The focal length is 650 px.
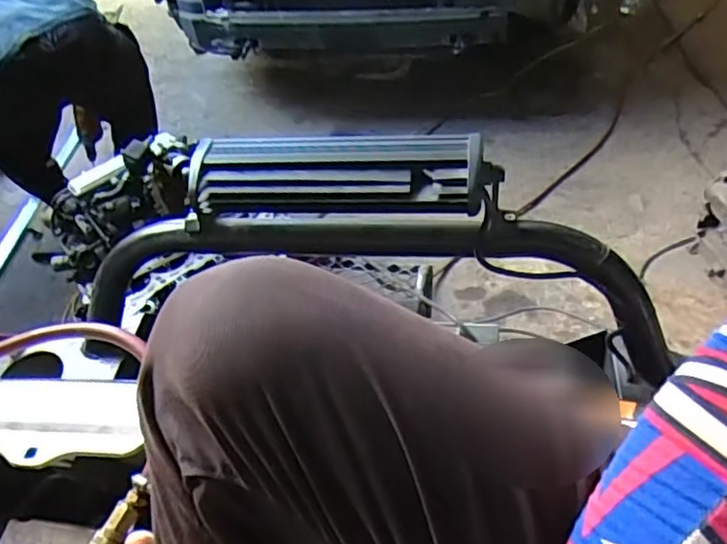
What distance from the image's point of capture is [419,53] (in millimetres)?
2525

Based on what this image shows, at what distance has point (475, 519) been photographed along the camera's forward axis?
12.77 inches

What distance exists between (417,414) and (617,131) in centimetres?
237.9

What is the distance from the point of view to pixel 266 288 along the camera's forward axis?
12.34 inches

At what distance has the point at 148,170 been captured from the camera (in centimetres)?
135.4

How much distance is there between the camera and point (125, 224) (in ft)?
4.485

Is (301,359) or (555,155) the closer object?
(301,359)

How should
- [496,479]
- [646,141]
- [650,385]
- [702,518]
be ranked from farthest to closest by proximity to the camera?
[646,141]
[650,385]
[496,479]
[702,518]

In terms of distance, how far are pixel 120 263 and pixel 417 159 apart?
443 mm

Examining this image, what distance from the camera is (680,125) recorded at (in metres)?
2.416

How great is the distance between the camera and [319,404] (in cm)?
29.7

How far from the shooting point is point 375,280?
1428mm

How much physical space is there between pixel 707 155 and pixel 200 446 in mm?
2392

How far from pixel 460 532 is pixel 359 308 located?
0.119m

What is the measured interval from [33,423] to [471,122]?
2.480 meters

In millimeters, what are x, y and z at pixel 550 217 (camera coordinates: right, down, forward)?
(637, -186, 2199)

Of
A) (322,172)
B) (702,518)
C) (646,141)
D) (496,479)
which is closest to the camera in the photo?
(702,518)

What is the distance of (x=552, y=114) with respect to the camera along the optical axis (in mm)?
2692

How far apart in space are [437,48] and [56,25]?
53.54 inches

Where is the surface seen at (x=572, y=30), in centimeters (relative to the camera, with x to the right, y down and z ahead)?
(85.7, -99.1, 263.2)

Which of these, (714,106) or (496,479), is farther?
(714,106)

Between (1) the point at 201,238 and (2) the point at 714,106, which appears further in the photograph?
(2) the point at 714,106

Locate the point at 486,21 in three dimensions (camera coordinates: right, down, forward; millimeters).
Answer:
(442, -901, 2307)
